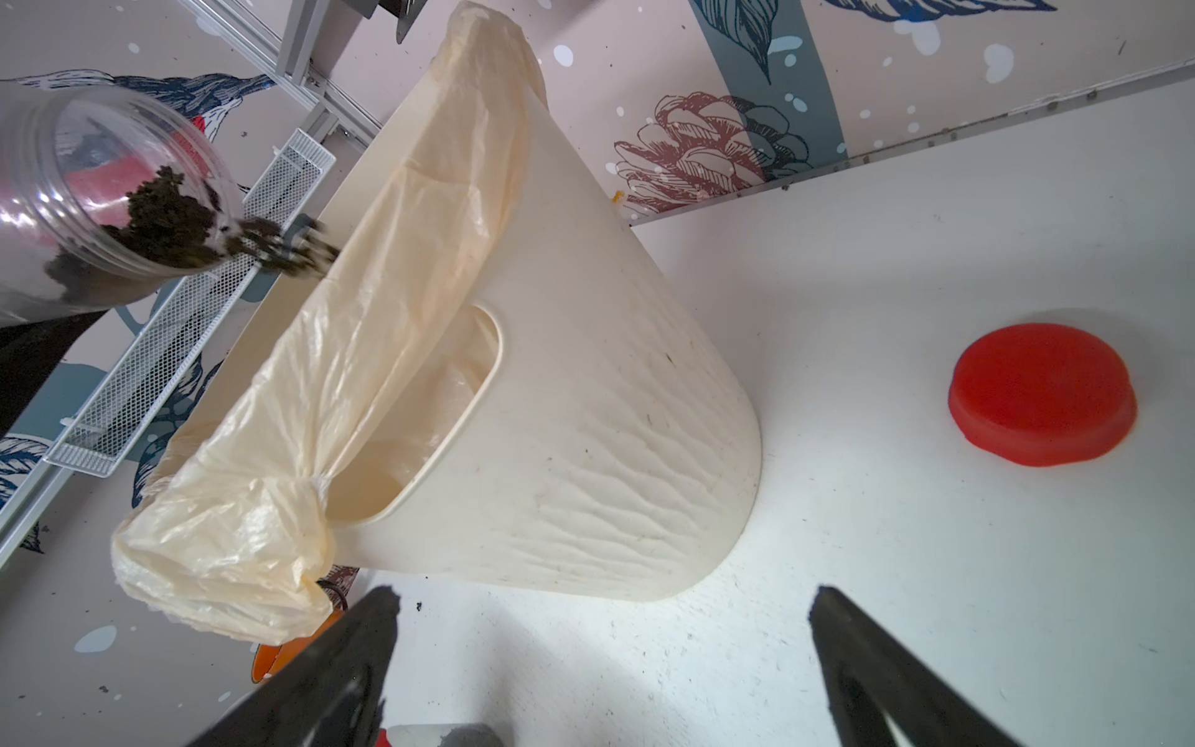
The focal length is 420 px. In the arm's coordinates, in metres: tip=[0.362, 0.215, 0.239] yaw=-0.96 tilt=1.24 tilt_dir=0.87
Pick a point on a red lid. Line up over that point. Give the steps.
Red lid: at (1043, 403)
Going straight down, the gripper lands at: (847, 688)
Error right in the picture: about 0.138 m
Error up in the picture: about 0.103 m
Picture right, in the arm's axes = (cos(yaw), sin(yaw)) = (cos(-0.96), sin(-0.96)) = (0.574, -0.819)
Picture up, in the arm's axes = (-sin(yaw), cos(yaw)) = (0.819, 0.574)
Move = error right * picture right + error up * picture up = 0.138 * (0.574, -0.819) + 0.103 * (0.819, 0.574) = (0.164, -0.054) m
Target = tip + move = (0.362, 0.215) + (0.164, -0.054) = (0.526, 0.161) m
Distance to move = sqrt(0.164^2 + (-0.054)^2) = 0.173 m
Lined up before the move (within 0.02 m)? 0.173 >= 0.02, so no
